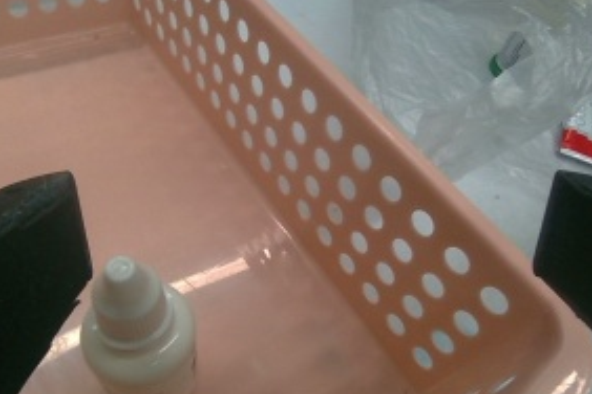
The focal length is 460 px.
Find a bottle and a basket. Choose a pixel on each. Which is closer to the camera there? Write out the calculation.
Bottle: at (137, 344), depth ~ 11.0 cm
Basket: at (431, 279), depth ~ 14.6 cm
Comparison: 11.0 < 14.6
Closer: bottle
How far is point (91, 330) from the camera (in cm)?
11.3
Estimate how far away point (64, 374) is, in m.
0.161
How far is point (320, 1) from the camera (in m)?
0.323
